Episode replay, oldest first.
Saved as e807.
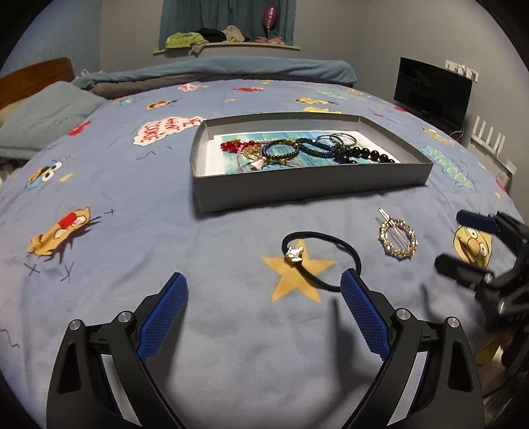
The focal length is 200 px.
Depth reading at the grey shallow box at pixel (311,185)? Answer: Depth: 0.175 meters.
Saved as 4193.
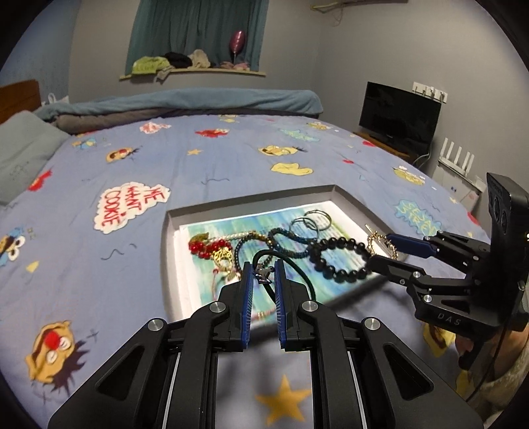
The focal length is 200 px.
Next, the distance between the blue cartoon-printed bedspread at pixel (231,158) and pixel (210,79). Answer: Roughly 1.895 meters.
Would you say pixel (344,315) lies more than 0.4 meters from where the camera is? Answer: No
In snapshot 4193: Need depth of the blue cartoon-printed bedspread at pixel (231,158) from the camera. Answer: It's roughly 0.497 meters from the lens.
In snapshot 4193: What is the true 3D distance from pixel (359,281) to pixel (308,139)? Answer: About 0.624 meters.
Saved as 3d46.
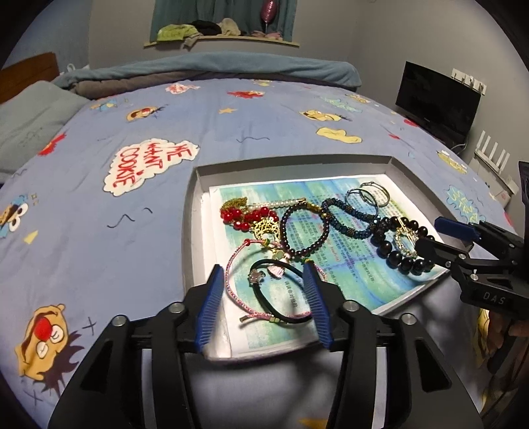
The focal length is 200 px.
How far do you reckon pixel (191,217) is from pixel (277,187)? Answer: I get 0.113 meters.
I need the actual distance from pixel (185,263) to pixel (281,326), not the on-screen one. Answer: Looks like 0.079 meters.
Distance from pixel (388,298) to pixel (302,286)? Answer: I get 0.079 meters.
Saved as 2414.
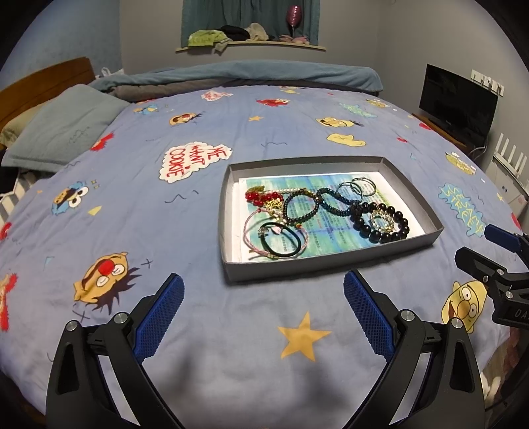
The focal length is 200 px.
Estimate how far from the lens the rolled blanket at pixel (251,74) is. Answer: About 0.918 meters from the camera.
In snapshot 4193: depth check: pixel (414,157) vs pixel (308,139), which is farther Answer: Probably pixel (414,157).
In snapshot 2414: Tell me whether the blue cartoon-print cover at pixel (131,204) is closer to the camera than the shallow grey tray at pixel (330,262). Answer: No
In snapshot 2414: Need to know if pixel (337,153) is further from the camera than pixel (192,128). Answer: No
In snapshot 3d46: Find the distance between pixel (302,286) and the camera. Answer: About 0.152 meters from the camera.
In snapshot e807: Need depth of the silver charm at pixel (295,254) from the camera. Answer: Approximately 0.140 meters.
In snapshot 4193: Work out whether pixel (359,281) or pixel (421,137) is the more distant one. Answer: pixel (421,137)
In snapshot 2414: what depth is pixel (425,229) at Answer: It's about 0.239 meters away.
